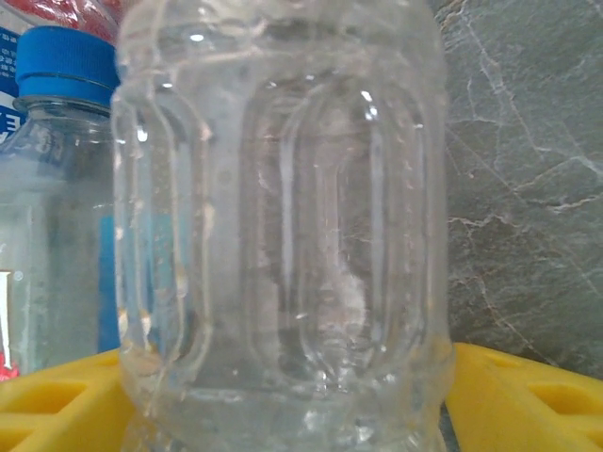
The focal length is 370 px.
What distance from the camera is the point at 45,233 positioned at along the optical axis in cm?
8.8

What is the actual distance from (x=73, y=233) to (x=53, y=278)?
0.012 metres

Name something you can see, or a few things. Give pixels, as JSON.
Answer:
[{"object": "clear ribbed bottle", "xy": [283, 235]}]

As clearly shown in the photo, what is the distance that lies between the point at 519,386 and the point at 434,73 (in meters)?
0.075

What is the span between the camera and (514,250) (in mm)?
87

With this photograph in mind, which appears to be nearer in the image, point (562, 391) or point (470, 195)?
point (562, 391)

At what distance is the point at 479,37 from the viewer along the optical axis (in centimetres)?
9.1

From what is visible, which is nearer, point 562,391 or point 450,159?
point 562,391

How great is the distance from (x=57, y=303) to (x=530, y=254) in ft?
0.374

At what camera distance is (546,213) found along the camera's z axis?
0.276ft

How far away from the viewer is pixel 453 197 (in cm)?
9.3

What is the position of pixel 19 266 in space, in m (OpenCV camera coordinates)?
(-0.068, 0.010, 0.086)

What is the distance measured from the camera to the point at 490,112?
0.295 ft

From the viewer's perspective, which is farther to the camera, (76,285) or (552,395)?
(76,285)

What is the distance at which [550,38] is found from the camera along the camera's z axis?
0.278ft

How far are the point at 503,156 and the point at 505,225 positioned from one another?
1.7 cm

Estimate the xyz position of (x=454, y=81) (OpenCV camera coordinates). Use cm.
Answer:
(3.8, -3.6, 9.4)

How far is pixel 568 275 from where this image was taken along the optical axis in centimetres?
8.2
